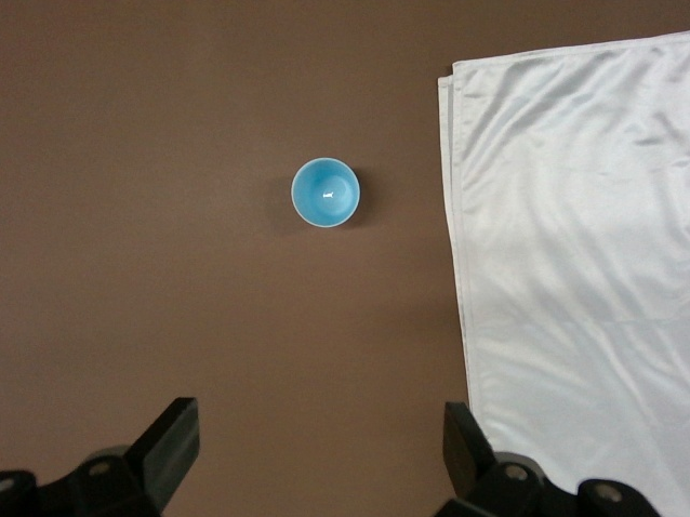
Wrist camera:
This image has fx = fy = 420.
> Work out how far the spot at pixel (x=292, y=25) is from the blue cup at pixel (x=326, y=194). I need it in millimetres. A rough figure will do.
216 mm
> Report the depth value at the blue cup at pixel (x=326, y=194). I need it in millimetres. A rough figure will do.
549 mm
> Estimate how far from the lens the spot at pixel (x=432, y=190) is. I need it in millimetres. A rough figure will do.
539 mm
> Now find how far the spot at pixel (x=118, y=416) is from the spot at pixel (x=60, y=498). I need it in millimetres. A rough figure will do.
589 mm
> What margin of depth does the spot at pixel (x=118, y=416) have over the spot at pixel (x=60, y=498)? I need it in millimetres. A rough figure will do.
501 mm
> How far is the spot at pixel (x=106, y=188) from where the picture was taken? I need it in millimetres. A rough figure will do.
570 mm
